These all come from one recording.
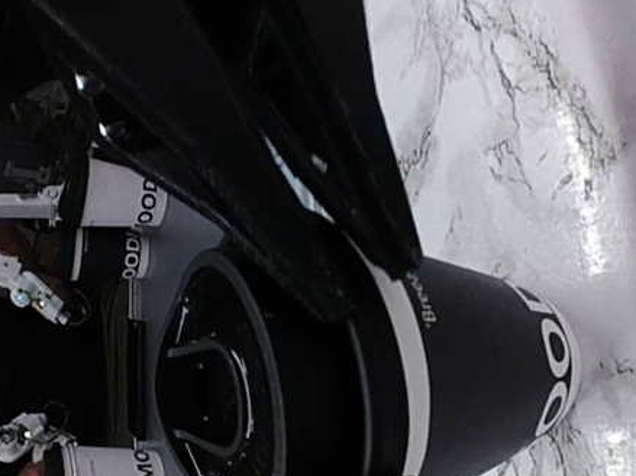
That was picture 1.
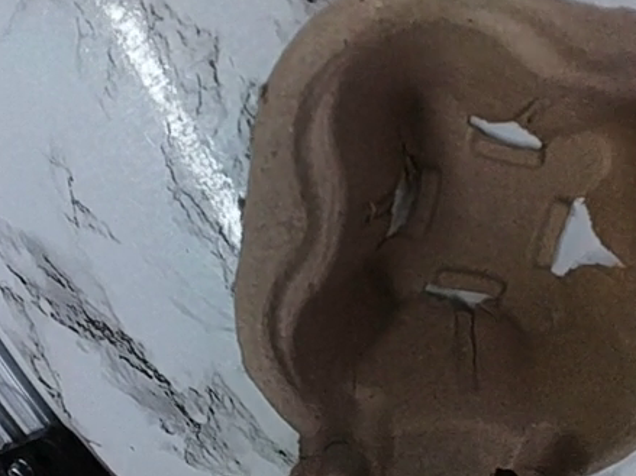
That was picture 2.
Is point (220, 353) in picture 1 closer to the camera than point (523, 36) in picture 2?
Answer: no
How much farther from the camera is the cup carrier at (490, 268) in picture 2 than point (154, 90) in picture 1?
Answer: 0.061 m
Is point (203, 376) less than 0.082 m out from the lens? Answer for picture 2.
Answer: no
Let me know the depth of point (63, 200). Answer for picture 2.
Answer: 0.143 m
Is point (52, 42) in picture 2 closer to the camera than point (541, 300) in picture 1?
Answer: yes
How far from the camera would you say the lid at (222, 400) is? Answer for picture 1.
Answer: 0.115 m
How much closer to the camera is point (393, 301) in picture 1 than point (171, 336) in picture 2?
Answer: 0.052 m
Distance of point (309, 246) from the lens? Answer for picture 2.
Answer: 0.088 m
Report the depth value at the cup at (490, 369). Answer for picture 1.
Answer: 0.113 m
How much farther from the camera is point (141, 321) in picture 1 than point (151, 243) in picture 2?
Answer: 0.481 m
